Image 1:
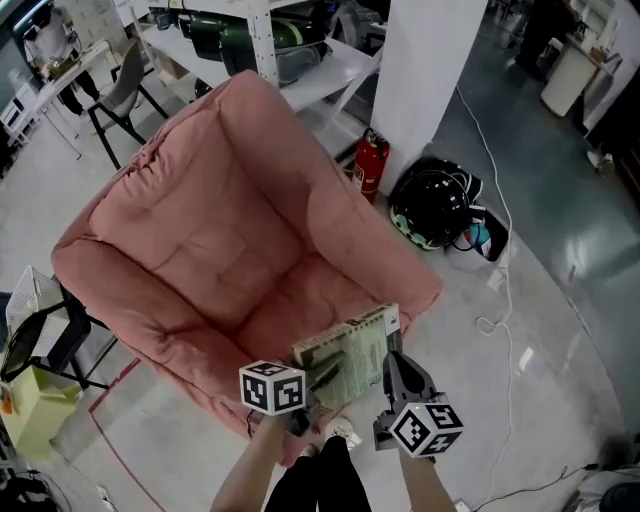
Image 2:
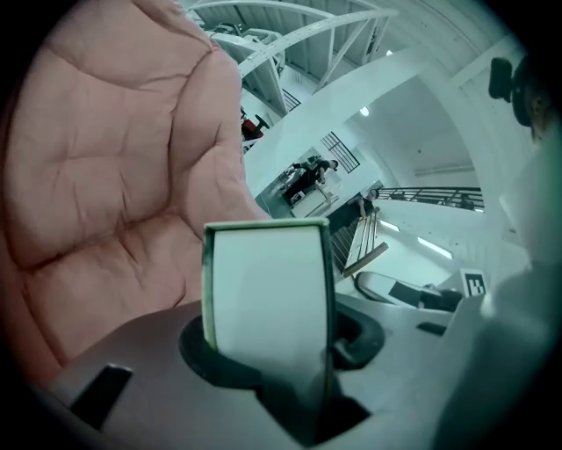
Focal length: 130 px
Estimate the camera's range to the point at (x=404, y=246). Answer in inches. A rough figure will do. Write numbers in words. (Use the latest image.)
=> One hundred thirty-six inches.
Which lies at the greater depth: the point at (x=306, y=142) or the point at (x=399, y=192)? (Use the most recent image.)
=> The point at (x=399, y=192).
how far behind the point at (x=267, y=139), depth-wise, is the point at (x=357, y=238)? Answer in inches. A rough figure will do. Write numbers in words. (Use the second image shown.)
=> One hundred twenty-four inches.
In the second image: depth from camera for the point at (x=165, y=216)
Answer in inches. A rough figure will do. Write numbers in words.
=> Eleven inches.
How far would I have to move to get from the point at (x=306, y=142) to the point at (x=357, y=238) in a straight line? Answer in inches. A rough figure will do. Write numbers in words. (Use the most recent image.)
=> One hundred fifty-seven inches.
